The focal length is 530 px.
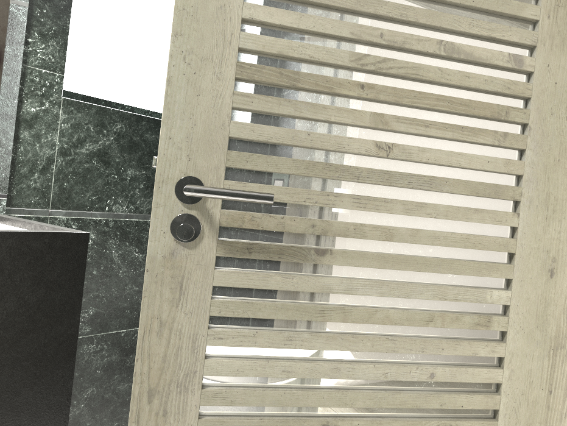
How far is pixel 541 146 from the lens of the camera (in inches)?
49.7

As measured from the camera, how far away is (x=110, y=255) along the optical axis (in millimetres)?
2582

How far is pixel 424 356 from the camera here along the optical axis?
50.2 inches

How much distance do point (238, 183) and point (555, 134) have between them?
0.80m

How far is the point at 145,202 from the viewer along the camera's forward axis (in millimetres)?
2686

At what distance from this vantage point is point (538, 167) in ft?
4.14

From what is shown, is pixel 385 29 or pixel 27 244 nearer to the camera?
pixel 385 29

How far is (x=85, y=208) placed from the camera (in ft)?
8.11

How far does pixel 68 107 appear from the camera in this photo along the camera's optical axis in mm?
2370

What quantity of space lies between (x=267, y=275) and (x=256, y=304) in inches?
2.7

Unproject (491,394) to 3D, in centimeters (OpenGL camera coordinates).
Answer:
(52, -46, -128)

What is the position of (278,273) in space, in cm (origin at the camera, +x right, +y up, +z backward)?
(-1, -14, -123)

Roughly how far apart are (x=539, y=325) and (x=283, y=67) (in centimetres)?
90

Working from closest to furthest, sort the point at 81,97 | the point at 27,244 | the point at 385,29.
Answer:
the point at 385,29
the point at 27,244
the point at 81,97

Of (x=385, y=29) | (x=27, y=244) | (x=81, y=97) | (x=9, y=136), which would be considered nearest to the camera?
(x=385, y=29)

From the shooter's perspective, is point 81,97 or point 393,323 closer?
point 393,323

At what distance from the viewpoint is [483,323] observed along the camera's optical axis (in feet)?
4.15

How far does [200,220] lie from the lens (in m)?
1.20

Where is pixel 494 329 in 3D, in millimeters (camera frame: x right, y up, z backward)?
(521, -291, -1268)

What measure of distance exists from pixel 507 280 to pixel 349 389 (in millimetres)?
477

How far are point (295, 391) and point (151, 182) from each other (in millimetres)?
1701

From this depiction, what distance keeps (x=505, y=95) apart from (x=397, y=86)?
29cm

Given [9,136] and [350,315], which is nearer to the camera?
[350,315]
